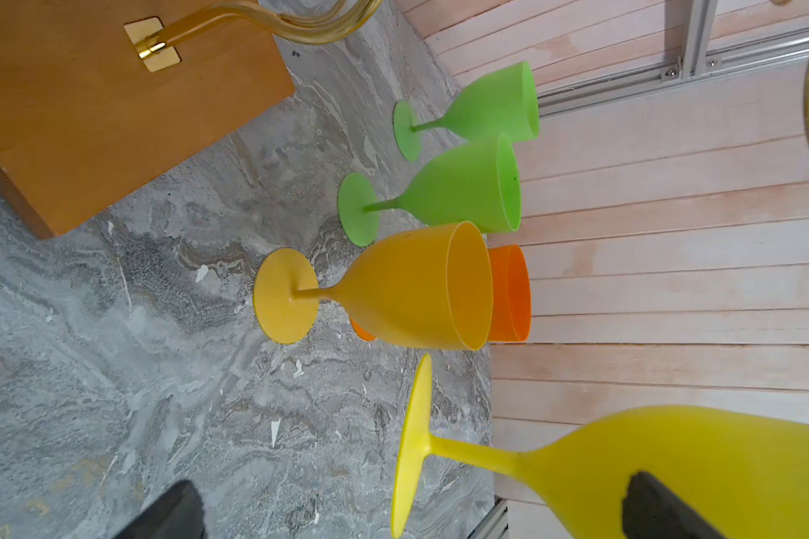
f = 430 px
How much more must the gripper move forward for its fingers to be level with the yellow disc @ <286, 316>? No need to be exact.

About 0.23 m, forward only.

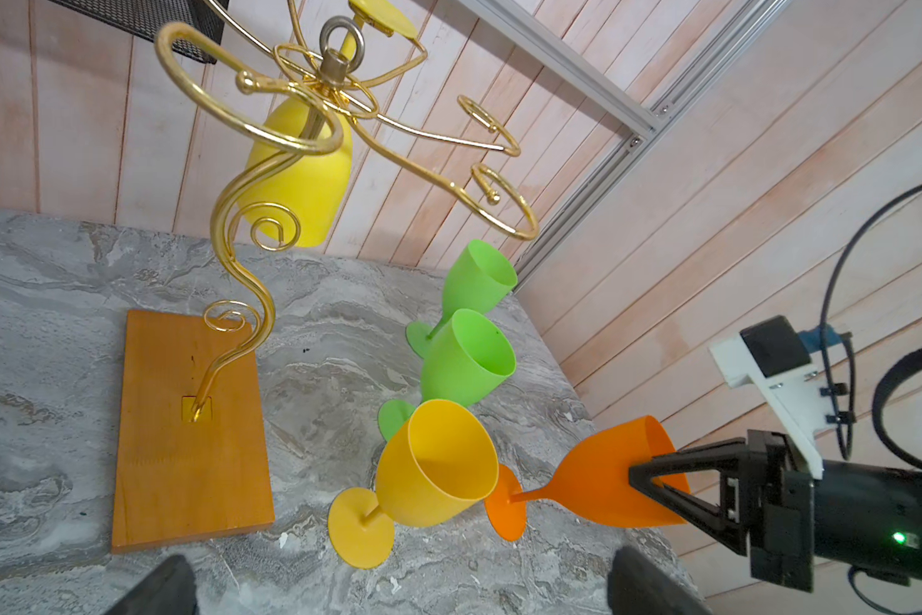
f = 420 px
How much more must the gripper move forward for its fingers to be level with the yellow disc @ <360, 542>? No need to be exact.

About 0.21 m, forward only.

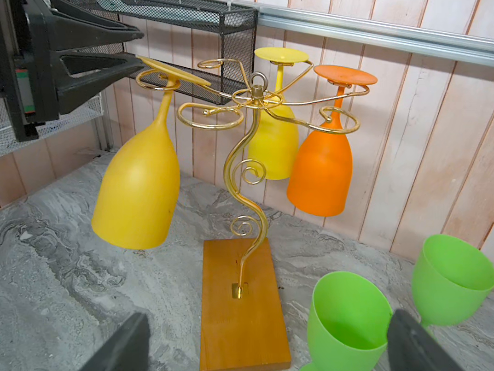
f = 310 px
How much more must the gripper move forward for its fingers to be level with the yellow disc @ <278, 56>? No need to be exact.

About 0.37 m, forward only.

